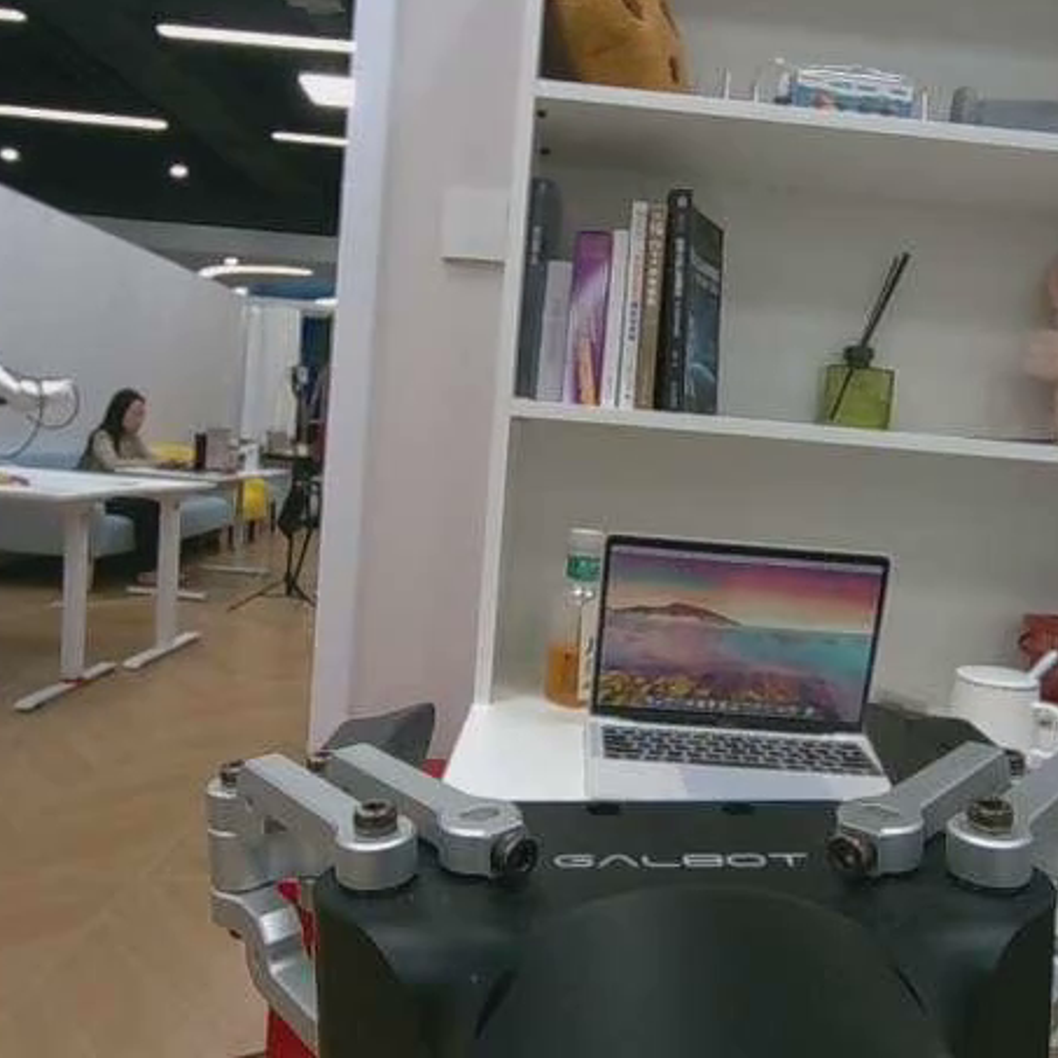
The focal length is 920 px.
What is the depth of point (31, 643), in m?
3.724
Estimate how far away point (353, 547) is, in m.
1.221
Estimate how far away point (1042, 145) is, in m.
0.975
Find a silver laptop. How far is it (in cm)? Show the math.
Position in the image: (732, 648)
Edge pixels: (595, 667), (870, 670)
Span in pixels = sqrt((870 - 595)**2 + (670 - 667)**2) = 275 px
Physical span ~ 28.4 cm
Distance = focal length * physical span / span in pixels = 920 * 28.4 / 275 = 95.0 cm
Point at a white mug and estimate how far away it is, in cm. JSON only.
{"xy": [998, 697], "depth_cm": 90.3}
